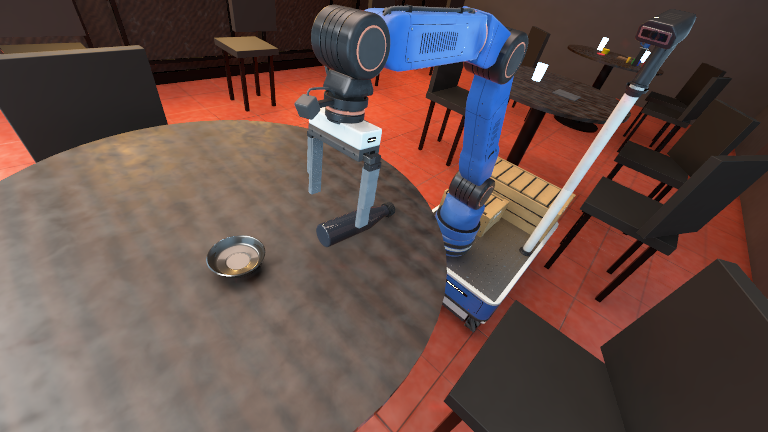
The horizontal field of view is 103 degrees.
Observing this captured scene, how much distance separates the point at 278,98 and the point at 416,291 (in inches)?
116.25

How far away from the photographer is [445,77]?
2.394m

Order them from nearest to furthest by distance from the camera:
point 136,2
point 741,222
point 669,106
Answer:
1. point 136,2
2. point 741,222
3. point 669,106

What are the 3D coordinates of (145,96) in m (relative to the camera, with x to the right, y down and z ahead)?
(-0.824, -0.413, 1.064)

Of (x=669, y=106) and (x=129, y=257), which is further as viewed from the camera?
(x=669, y=106)

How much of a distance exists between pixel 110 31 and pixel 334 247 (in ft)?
10.136

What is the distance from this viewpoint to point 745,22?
408.6cm

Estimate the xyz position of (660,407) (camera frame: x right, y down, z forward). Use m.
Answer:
(0.604, 0.418, 0.672)

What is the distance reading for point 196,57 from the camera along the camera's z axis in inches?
112.10

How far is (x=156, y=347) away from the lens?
455 millimetres

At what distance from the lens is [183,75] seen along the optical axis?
291.2 cm

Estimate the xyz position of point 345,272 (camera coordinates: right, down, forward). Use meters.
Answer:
(-0.077, 0.113, 0.614)

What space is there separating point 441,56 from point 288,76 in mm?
3439

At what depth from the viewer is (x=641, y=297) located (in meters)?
1.795

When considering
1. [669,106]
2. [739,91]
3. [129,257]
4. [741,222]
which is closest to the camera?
[129,257]

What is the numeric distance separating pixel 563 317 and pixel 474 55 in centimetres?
148.2

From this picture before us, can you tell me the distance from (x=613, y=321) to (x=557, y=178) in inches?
57.31

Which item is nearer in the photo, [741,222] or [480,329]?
[480,329]

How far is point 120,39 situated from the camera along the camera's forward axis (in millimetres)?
2468

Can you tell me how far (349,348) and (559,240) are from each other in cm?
199.7

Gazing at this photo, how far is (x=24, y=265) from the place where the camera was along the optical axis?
51.6 centimetres

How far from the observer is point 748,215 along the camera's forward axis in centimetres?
269.4
